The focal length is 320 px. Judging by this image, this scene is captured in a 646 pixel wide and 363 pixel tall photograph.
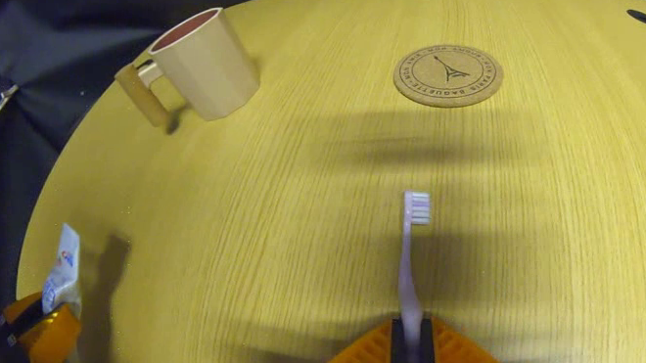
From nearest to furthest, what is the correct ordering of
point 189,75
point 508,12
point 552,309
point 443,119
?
point 552,309
point 443,119
point 189,75
point 508,12

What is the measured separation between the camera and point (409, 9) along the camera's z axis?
0.32 m

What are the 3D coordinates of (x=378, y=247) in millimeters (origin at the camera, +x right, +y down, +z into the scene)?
(31, 43, 176)

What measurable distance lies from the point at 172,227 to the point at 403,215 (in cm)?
18.8

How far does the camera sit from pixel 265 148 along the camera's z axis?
0.829 ft

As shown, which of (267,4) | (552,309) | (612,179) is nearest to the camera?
(552,309)

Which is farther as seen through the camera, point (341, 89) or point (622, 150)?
point (341, 89)

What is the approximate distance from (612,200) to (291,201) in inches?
8.45

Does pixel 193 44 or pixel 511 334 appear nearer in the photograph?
pixel 511 334

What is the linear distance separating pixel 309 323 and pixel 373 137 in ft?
0.48

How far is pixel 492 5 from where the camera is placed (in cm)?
28.7

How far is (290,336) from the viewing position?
0.16 metres

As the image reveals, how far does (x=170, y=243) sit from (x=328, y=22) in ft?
1.08

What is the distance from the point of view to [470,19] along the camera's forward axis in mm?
278

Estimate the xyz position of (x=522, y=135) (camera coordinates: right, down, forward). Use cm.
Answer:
(13.4, -3.8, 18.2)

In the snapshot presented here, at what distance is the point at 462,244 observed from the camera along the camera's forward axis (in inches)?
6.27

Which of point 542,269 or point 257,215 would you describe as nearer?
point 542,269

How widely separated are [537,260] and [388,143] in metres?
0.13

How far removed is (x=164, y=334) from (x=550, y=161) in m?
0.31

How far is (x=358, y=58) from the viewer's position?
11.21 inches

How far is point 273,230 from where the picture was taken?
0.679ft

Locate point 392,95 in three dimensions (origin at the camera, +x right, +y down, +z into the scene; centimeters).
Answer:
(5.3, -7.9, 24.1)

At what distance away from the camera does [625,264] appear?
111 mm
